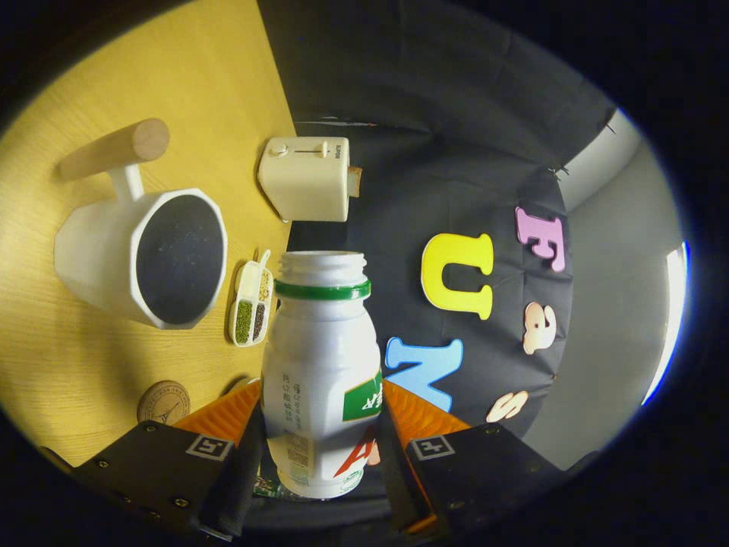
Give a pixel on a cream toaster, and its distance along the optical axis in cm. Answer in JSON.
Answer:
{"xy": [305, 178], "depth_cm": 39.1}

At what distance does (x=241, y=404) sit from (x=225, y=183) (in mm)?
355

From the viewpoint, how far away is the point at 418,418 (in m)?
0.09

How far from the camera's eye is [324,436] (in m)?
0.08

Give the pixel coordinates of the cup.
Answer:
[144,254]

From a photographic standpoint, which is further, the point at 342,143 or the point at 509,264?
the point at 509,264

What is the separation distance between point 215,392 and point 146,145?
1.270 ft

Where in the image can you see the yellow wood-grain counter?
(61, 357)

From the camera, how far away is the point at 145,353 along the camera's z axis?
0.16 metres

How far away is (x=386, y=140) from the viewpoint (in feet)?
2.86

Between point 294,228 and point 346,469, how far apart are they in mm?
782

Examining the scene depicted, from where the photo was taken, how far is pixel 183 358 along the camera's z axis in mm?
227

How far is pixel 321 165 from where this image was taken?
382 millimetres

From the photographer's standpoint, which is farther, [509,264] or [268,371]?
[509,264]

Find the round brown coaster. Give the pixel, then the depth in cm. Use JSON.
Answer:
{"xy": [163, 402], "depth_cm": 16.0}

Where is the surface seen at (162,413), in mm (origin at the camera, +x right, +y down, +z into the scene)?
(-200, 168, 151)

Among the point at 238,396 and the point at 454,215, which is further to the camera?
the point at 454,215

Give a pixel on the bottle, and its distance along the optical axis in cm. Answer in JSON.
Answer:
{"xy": [320, 372], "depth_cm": 7.9}

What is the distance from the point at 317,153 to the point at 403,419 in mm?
439

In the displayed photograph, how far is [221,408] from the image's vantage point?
0.08 meters

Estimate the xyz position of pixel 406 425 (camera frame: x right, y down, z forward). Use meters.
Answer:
(0.020, 0.069, 0.083)

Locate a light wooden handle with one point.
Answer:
(115, 149)

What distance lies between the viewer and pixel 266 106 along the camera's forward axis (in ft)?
1.30
